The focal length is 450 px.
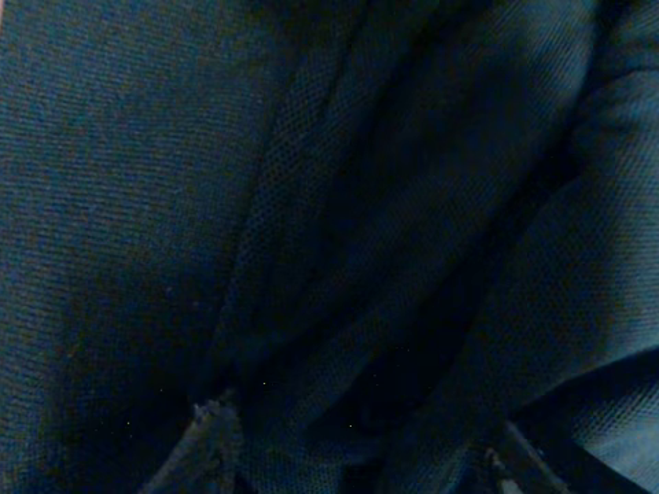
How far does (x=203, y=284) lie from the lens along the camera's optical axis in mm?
93

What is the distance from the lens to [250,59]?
89 millimetres

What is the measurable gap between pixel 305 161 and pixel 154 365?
5.2cm

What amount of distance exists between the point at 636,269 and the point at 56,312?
112 millimetres

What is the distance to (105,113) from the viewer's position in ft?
0.290

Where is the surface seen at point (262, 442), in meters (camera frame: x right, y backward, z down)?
(-0.014, -0.093, 0.040)

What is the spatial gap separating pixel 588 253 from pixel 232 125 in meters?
0.074

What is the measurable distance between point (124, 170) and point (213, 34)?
32 mm

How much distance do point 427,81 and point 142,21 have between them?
0.188 ft

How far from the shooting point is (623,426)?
0.080m

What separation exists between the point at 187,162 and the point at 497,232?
0.065 m

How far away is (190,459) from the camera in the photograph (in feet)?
0.233

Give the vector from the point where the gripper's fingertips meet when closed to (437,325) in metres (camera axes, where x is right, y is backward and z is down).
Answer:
(0.018, 0.002, -0.017)

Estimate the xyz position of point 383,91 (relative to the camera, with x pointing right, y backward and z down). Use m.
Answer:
(0.011, -0.093, -0.033)

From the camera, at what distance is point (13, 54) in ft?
0.285

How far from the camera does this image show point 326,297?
9.4 centimetres

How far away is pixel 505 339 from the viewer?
0.085 m

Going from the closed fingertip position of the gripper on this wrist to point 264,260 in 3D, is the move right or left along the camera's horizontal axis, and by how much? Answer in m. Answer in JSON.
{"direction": "left", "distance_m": 0.018}

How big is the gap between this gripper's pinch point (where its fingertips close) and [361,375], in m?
0.007

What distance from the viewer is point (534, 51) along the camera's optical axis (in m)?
0.091

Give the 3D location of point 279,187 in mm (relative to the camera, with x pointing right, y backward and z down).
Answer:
(-10, -92, -12)
